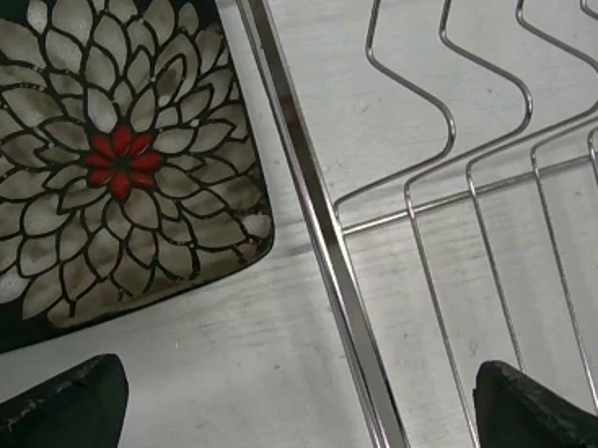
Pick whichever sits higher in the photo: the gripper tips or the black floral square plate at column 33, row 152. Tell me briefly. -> In the photo, the black floral square plate at column 33, row 152 appears higher than the gripper tips.
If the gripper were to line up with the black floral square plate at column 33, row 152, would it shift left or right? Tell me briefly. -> Looks like left.
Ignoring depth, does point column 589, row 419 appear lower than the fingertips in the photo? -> Yes.
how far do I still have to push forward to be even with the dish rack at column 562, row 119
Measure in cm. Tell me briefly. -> That'd be 18.4 cm.
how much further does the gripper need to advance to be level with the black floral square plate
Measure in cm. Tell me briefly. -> Estimated 11.6 cm.
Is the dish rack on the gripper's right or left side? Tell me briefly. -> Right, that's it.
